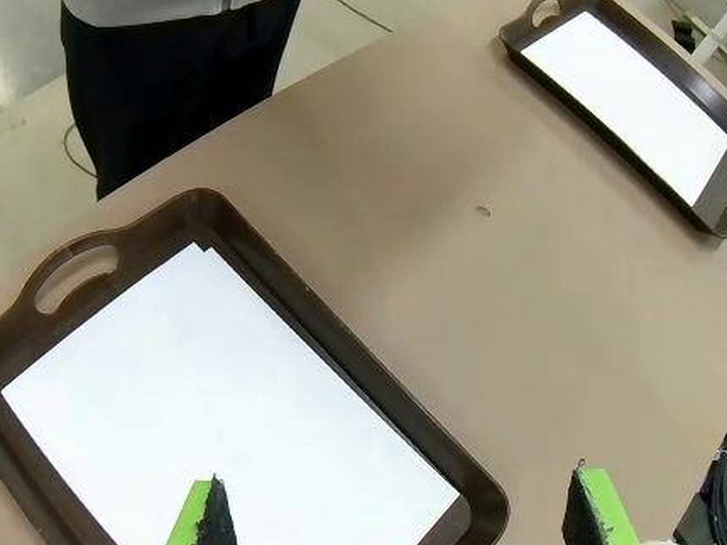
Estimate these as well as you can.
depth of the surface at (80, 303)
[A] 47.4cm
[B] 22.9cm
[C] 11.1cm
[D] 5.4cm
[A]
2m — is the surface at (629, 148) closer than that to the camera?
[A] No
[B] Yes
[B]
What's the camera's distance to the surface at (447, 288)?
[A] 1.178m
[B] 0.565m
[B]
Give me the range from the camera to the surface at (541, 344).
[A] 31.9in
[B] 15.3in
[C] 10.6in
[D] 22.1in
[D]
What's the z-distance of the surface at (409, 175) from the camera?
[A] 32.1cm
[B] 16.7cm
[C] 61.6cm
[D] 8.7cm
[C]
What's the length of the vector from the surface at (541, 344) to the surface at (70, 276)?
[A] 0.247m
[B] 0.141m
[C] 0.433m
[C]
